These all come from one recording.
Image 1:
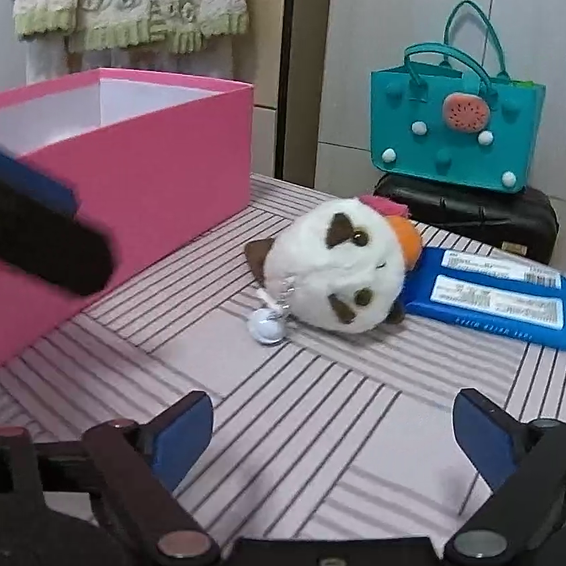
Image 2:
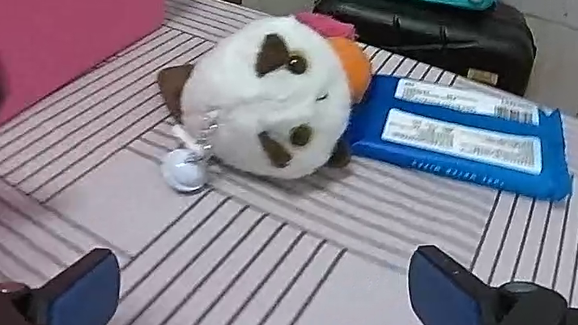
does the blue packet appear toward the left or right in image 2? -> right
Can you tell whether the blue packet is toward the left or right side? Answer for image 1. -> right
